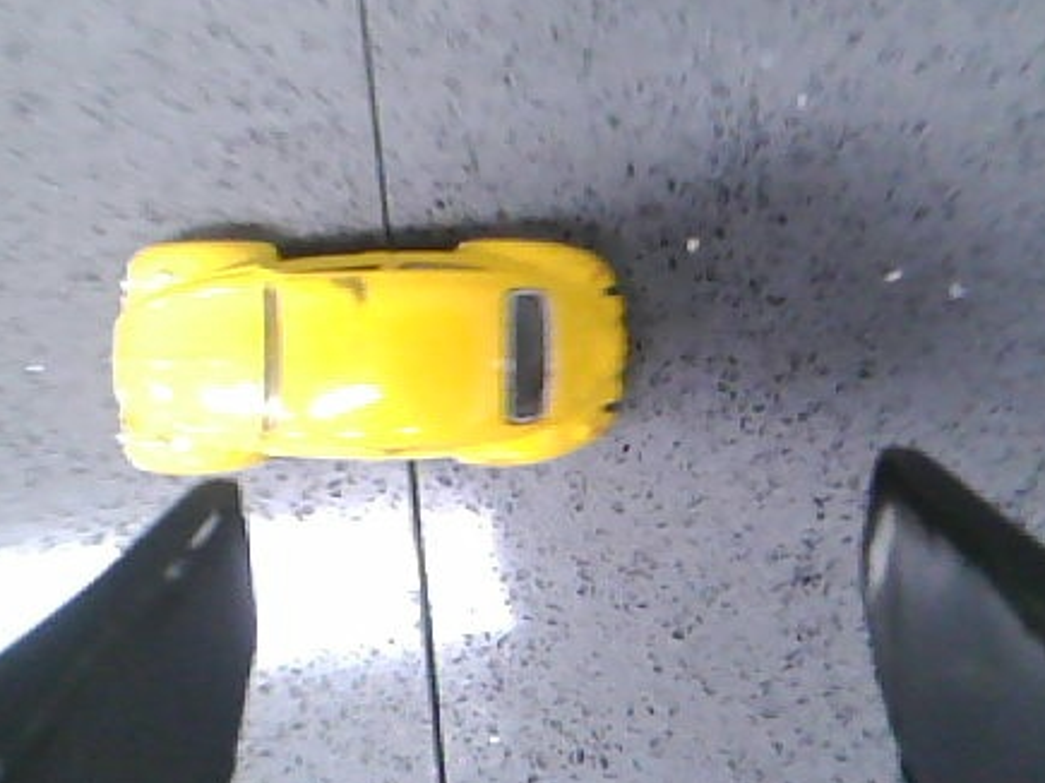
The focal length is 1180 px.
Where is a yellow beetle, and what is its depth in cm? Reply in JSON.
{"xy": [479, 354], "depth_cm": 22.6}
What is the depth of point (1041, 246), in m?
0.265
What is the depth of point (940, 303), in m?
0.264
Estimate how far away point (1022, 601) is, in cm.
8.5
